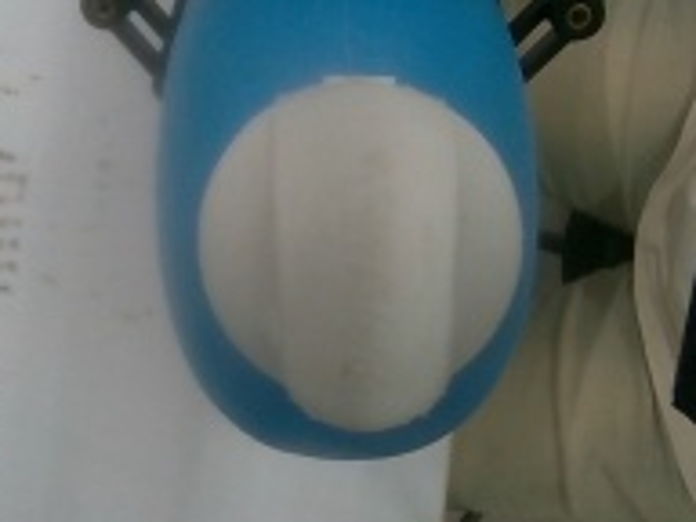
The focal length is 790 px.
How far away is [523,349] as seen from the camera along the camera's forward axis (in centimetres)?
54.4

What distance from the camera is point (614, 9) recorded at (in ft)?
1.70

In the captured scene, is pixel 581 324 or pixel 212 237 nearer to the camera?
pixel 212 237

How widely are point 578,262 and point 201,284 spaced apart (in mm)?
563

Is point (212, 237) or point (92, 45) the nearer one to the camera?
point (212, 237)

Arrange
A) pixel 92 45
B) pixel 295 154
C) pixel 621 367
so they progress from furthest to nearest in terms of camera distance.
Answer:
pixel 621 367 > pixel 92 45 > pixel 295 154

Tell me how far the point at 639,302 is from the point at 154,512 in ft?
1.07

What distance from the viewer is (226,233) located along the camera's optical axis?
85 millimetres

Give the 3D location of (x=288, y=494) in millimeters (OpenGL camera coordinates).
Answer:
(-30, -113, -390)

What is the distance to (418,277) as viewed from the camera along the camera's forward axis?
84 mm

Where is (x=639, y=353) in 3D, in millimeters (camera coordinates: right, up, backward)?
(179, -56, -522)

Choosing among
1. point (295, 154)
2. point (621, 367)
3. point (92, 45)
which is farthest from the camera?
point (621, 367)

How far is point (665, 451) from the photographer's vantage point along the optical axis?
1.648ft

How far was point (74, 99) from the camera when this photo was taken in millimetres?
377

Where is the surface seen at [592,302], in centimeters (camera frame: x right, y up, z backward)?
(16.1, -2.6, -55.3)

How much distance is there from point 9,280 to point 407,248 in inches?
13.52

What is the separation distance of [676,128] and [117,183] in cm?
34.2

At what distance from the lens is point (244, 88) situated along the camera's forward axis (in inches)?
3.52

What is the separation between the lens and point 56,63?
37.5cm

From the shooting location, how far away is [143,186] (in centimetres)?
38.0

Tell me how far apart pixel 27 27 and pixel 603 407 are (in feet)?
1.32

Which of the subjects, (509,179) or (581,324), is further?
(581,324)

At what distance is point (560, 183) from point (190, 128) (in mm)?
500
